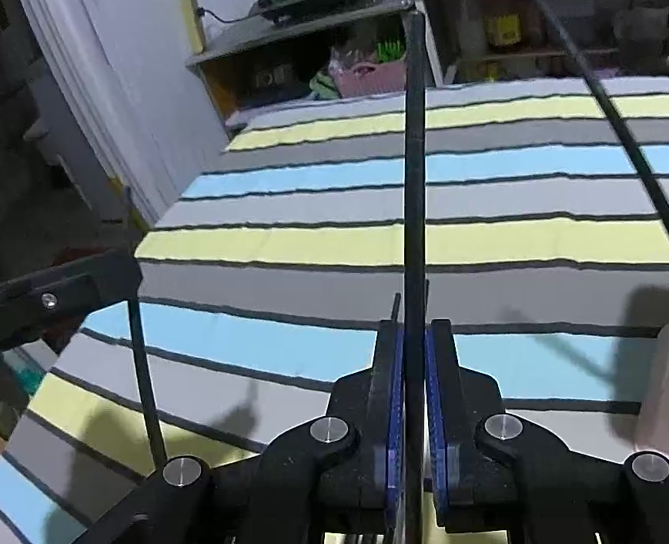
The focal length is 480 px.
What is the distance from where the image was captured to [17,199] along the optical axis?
2820 millimetres

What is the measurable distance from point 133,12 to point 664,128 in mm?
1334

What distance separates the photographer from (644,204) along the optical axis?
298 millimetres

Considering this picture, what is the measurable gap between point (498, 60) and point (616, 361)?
1406 mm

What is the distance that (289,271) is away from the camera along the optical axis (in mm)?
393

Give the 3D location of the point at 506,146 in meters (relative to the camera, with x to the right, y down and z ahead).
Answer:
(0.160, -0.117, 0.414)

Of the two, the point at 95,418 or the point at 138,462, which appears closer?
the point at 138,462

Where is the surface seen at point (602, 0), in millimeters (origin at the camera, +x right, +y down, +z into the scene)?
(809, -831, 1112)

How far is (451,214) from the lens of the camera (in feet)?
1.218

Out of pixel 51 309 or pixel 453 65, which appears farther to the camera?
pixel 453 65

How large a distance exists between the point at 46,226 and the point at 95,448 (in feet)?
9.159

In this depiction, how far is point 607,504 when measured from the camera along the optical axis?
0.061 meters

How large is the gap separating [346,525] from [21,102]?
11.319 ft

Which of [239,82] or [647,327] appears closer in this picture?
[647,327]

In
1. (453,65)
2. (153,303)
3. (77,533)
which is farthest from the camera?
(453,65)

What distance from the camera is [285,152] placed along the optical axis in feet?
1.831

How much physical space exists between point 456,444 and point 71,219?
112.44 inches

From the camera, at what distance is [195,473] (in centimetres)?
7.3

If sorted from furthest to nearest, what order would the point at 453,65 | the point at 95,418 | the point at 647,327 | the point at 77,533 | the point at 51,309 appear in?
the point at 453,65
the point at 95,418
the point at 77,533
the point at 647,327
the point at 51,309

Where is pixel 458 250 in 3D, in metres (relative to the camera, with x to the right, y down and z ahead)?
(0.091, -0.015, 0.340)

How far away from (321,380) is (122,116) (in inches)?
47.46

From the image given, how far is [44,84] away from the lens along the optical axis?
1.594 meters

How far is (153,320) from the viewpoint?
40.9 cm
